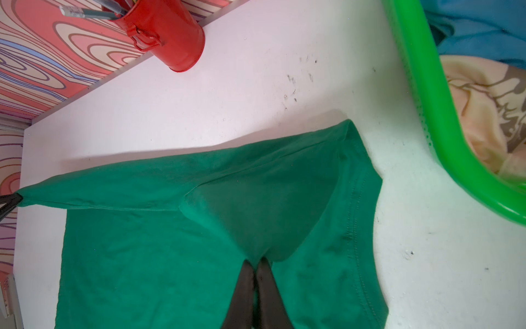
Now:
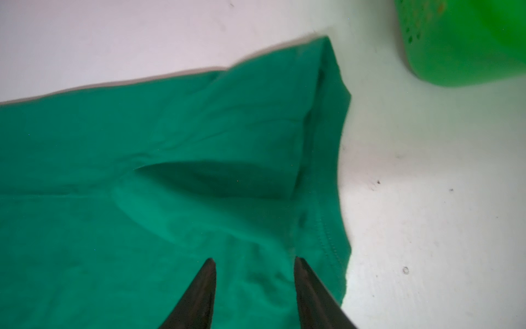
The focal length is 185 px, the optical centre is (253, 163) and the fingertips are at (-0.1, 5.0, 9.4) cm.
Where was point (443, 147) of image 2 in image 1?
[473, 229]
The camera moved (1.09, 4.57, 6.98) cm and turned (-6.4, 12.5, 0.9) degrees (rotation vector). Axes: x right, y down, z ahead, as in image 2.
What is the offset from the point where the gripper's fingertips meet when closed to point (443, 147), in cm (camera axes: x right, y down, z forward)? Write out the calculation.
Match in image 1: (473, 229)
Lens distortion: small
With the camera's turn undone = (473, 229) rotated by (6.4, -12.5, -0.9) degrees = (391, 194)
Shift in x = 391 − 443 = -52 px
Pixels from centre = 391 − 253 = 138 px
Depth = (focal length × move right − pixels from centre × move ahead) / shift = (185 × 1.09 − 138 × 6.98) / (-52) = (201.65 − 963.24) / (-52) = -761.59 / (-52) = 14.6 cm
Right of the camera = (x − centre x) × depth / focal length = (443 − 253) × 14.6 / 185 = 15.0 cm
Down from the camera = (y − centre y) × depth / focal length = (147 − 163) × 14.6 / 185 = -1.3 cm
From the fingertips = (right, down, depth) − fingertips = (15.0, -1.3, 14.6) − (-0.1, 5.0, 9.4) = (15.1, -6.3, 5.2) cm
Between the fingers? no
